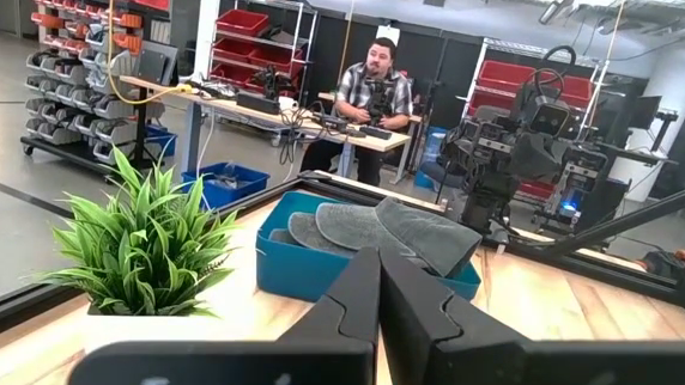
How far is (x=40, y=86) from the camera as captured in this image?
2818mm

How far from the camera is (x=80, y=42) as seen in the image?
278.8 centimetres

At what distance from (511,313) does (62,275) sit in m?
0.517

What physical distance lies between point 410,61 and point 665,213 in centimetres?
342.6

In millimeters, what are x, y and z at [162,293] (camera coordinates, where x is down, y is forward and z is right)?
(69, 262, -123)

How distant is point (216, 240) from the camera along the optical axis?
28.5cm

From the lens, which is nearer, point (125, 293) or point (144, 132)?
point (125, 293)

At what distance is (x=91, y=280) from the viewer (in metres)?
0.247

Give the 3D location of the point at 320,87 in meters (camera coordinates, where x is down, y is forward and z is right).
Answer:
(-1.048, 3.907, -0.221)

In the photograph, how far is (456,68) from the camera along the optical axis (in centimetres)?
373.2

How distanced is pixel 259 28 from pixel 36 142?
2085 millimetres

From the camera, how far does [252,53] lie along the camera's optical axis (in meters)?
3.665

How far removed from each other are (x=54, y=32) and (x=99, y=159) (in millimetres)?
974

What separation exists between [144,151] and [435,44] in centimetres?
277.8

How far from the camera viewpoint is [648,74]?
374.8 centimetres

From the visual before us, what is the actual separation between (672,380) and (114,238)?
0.282 m

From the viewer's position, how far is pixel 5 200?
2216 mm

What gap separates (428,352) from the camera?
61 millimetres

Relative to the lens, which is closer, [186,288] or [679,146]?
[186,288]

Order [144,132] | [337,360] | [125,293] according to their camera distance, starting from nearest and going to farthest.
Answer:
[337,360], [125,293], [144,132]

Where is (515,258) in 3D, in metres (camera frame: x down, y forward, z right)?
(0.129, 0.746, 0.336)

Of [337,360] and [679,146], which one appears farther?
[679,146]

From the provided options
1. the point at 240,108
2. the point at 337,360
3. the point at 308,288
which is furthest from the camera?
the point at 240,108
